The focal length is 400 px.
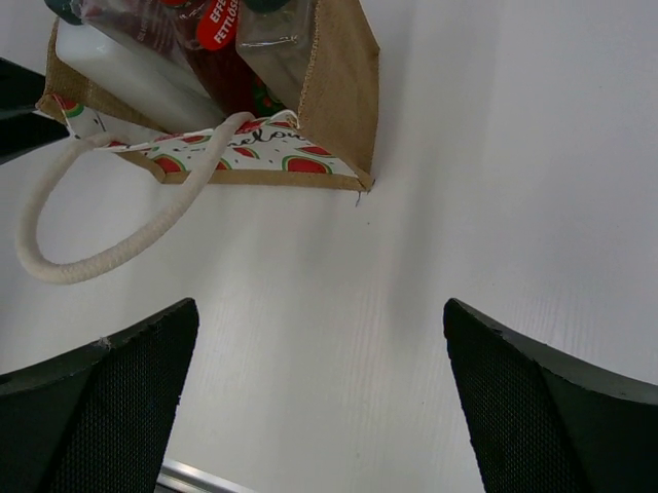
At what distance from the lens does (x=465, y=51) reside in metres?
0.350

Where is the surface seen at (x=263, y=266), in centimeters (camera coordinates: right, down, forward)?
(-6.2, 1.6, 38.2)

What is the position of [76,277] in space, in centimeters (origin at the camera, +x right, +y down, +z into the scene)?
(-12.4, 1.4, 19.6)

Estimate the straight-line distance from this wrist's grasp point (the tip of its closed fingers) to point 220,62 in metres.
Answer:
0.182

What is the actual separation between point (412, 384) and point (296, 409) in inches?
4.18

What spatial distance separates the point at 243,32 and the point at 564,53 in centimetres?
26.6

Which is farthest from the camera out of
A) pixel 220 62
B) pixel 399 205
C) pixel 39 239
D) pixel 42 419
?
pixel 39 239

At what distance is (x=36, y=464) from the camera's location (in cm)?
6.7

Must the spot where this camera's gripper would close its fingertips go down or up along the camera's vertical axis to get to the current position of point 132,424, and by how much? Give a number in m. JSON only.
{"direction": "down", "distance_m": 0.023}

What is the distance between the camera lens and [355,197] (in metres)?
0.364

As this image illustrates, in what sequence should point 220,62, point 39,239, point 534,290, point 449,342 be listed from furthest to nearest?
point 39,239 > point 534,290 > point 220,62 > point 449,342

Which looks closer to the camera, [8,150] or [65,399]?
[65,399]

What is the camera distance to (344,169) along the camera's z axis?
1.136 ft

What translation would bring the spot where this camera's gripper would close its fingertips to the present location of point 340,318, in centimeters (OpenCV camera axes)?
(1.4, 4.1, 20.7)

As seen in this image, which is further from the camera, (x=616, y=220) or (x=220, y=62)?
(x=616, y=220)

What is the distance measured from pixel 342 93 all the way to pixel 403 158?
0.102 meters

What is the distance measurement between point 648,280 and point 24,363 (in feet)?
2.010

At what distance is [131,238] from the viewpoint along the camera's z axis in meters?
0.203

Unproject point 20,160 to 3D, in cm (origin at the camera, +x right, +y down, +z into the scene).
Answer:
(-37.5, -10.8, 48.3)

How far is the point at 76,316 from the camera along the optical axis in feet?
1.436

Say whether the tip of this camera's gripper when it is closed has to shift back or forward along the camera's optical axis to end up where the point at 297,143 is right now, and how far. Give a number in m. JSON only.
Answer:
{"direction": "forward", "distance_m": 0.150}

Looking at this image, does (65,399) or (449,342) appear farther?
(449,342)

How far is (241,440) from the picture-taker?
14.58 inches

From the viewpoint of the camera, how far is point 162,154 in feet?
1.037

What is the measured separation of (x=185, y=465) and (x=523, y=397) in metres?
0.386

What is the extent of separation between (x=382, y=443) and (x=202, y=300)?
0.213 metres

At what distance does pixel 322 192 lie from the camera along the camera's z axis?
37.3 centimetres
